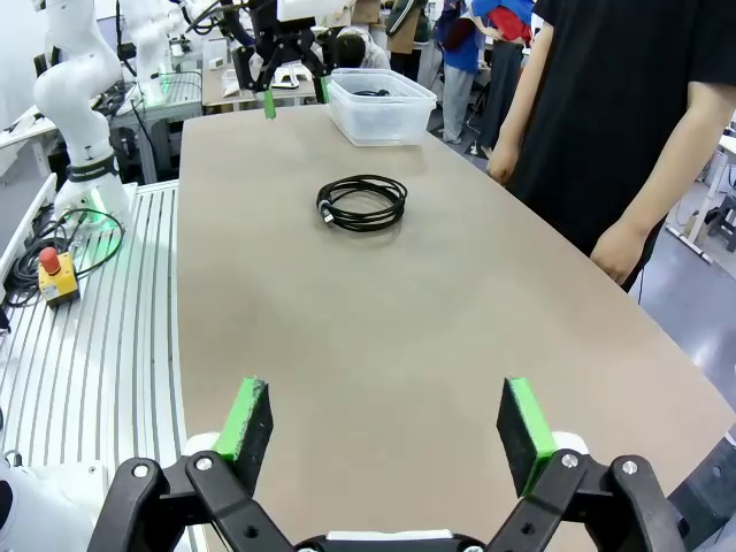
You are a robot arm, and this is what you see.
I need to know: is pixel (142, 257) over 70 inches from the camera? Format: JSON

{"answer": false}

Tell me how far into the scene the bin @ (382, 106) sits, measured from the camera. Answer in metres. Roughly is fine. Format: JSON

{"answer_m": 0.81}

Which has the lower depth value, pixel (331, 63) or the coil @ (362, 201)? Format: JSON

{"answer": "pixel (331, 63)"}

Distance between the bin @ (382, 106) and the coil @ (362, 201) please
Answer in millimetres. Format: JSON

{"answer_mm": 267}

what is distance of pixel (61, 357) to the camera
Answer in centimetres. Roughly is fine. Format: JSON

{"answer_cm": 55}

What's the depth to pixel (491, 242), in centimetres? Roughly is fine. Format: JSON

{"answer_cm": 61}

